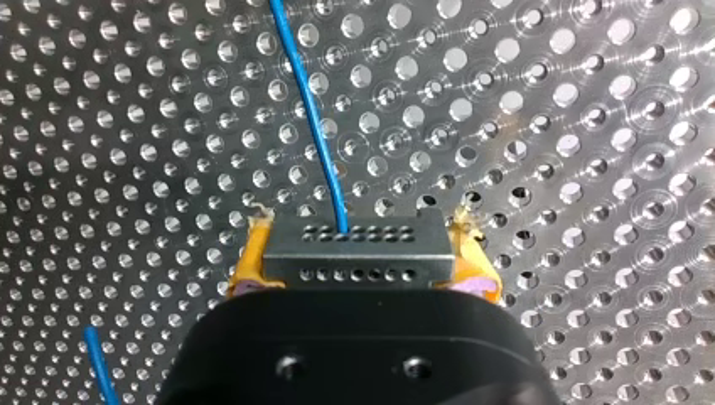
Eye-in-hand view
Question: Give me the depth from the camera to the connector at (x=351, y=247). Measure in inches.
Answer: Around 4.8 in.

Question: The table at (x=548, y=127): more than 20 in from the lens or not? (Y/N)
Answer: N.

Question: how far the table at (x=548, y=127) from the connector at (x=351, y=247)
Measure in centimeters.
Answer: Around 11.9 cm.

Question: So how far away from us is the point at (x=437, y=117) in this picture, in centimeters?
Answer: Around 21.2 cm.

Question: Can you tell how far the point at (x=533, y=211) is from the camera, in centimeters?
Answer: Around 21.6 cm.

